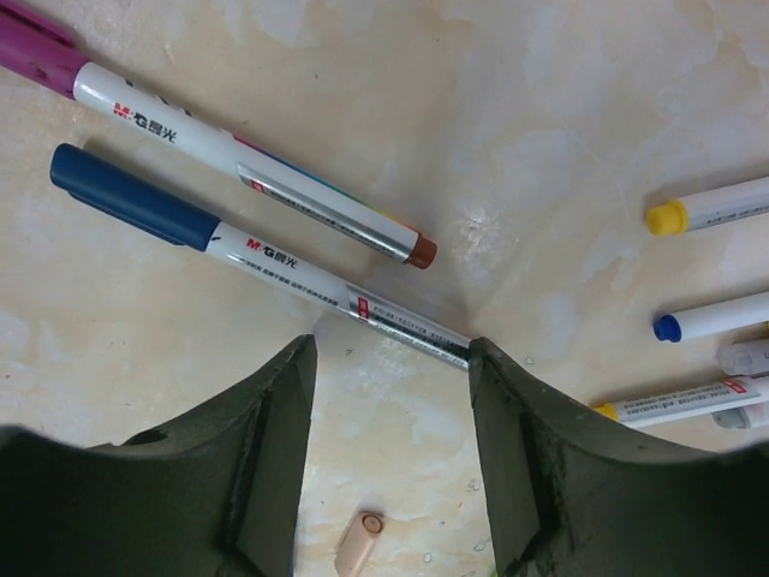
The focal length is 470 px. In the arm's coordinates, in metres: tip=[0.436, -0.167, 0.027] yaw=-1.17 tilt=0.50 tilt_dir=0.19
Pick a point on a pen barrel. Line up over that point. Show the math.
Pen barrel: at (97, 183)
Spot straight below the gripper: (393, 346)
Gap right in the picture ≈ -0.075 m
Gap up in the picture ≈ 0.056 m
Picture right, in the arm's axes = (cos(yaw), sin(yaw)) = (cos(-1.17), sin(-1.17)) = (0.390, -0.921)
Picture up, in the arm's axes = (-sin(yaw), cos(yaw)) = (0.921, 0.390)
Move = gap right * picture right + gap up * picture up = -0.075 * (0.390, -0.921) + 0.056 * (0.921, 0.390) = (0.022, 0.091) m
Target = tip + move = (0.436, -0.167) + (0.022, 0.091) = (0.458, -0.076) m
Distance to move = sqrt(0.022^2 + 0.091^2) = 0.094 m
Lined up already (within 0.02 m)? 0.094 >= 0.02, so no
